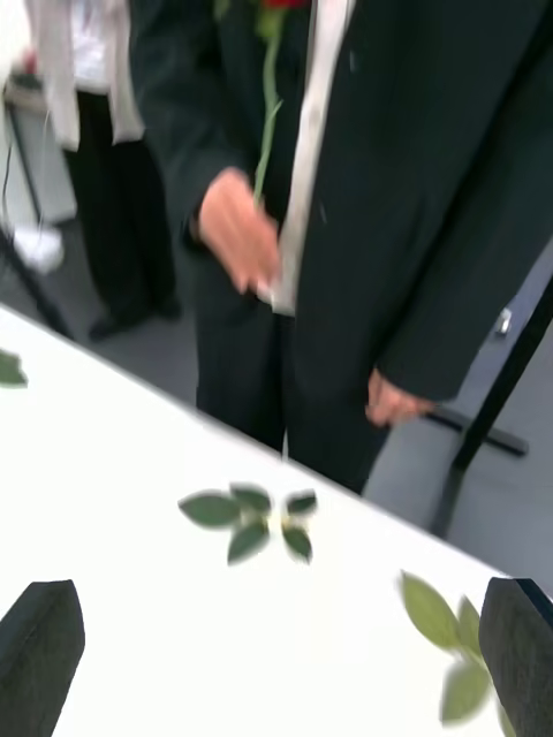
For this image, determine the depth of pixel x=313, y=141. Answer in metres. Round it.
0.39 metres or so.
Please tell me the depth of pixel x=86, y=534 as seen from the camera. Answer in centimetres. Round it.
Looks like 47 centimetres.
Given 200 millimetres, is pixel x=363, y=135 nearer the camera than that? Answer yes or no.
No.
